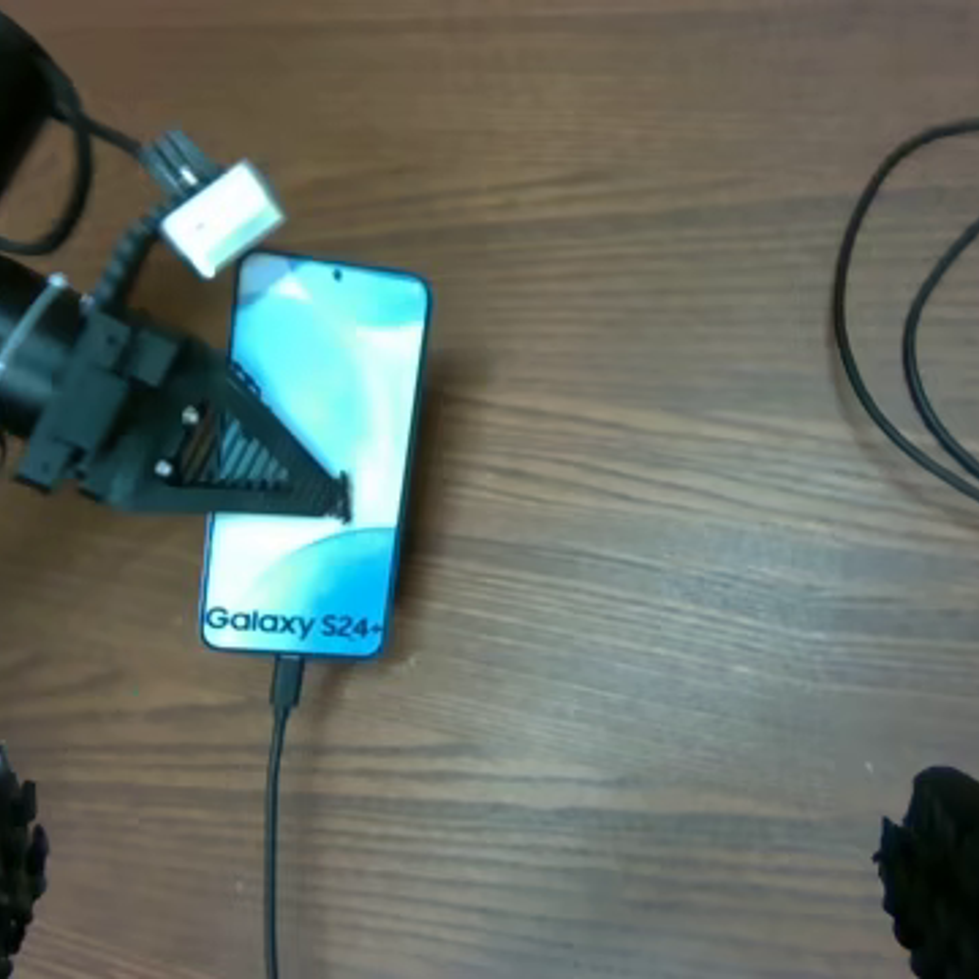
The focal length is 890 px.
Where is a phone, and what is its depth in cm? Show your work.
Position in the image: (333, 316)
Edges: (291, 650), (337, 264)
Apparent size = sqrt((337 - 291)^2 + (650 - 264)^2) = 389 px
Physical size ≈ 15.5 cm
Distance = focal length * physical size / apparent size = 890 * 15.5 / 389 = 35.5 cm
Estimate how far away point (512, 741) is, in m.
0.384
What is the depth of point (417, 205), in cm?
46.0
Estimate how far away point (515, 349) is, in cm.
42.9
